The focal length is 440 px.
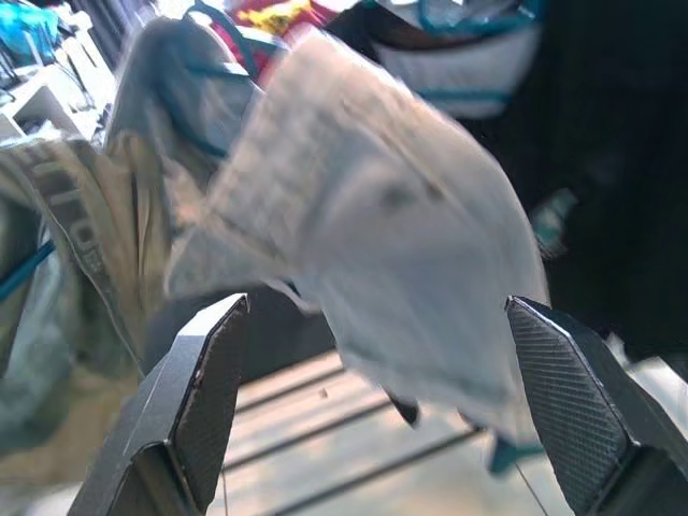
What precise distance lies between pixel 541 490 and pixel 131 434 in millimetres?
881

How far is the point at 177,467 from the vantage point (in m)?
0.069

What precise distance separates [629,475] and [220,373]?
0.235ft

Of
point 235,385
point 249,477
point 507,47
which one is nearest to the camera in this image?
point 235,385

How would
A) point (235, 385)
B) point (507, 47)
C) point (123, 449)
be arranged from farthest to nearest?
point (507, 47) > point (235, 385) > point (123, 449)

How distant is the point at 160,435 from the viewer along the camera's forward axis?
0.067m

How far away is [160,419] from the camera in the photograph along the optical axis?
6.9 centimetres

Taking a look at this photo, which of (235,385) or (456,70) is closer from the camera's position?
(235,385)

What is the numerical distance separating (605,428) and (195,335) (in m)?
0.074

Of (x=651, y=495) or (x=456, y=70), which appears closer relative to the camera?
(x=651, y=495)

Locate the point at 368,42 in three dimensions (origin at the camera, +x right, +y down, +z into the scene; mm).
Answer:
(20, -167, 349)

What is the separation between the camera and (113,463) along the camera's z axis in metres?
0.063

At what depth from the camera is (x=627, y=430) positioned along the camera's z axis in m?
0.066

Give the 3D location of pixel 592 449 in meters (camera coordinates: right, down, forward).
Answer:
(0.042, 0.034, 0.074)

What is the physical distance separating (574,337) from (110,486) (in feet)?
0.270

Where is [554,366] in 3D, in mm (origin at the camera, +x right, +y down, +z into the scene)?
(43, 23, 89)

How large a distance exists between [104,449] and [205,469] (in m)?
0.019

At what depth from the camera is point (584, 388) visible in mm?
78

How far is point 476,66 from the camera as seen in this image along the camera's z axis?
0.319 meters

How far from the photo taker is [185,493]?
0.072 meters

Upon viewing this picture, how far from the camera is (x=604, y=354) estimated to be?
80 millimetres

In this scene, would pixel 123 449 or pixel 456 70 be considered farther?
pixel 456 70
